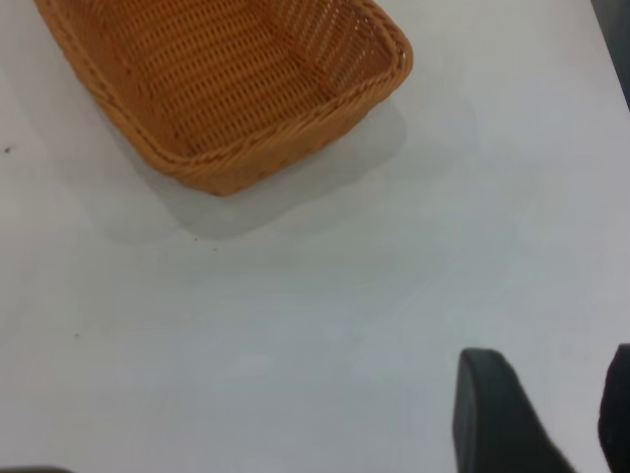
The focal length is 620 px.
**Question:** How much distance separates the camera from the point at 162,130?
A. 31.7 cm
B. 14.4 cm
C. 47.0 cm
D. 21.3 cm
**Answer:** C

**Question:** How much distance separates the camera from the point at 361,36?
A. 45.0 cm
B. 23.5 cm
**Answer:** A

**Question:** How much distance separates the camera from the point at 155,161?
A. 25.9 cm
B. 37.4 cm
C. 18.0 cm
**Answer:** B

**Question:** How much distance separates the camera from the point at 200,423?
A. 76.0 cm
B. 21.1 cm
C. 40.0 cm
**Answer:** C

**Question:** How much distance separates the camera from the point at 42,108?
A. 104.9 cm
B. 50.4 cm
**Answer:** B

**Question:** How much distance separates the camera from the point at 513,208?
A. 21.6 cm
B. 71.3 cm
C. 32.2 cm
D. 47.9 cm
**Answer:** D

